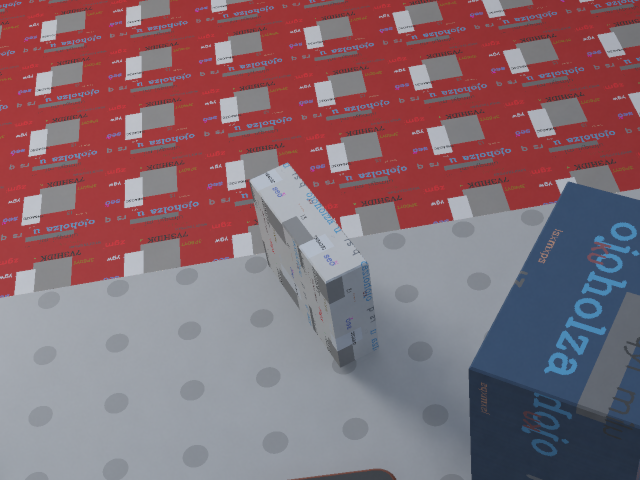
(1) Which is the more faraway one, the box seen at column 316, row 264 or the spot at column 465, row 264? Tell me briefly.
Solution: the spot at column 465, row 264
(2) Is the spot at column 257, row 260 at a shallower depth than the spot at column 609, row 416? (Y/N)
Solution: N
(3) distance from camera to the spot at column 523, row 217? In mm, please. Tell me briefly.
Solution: Maybe 642 mm.
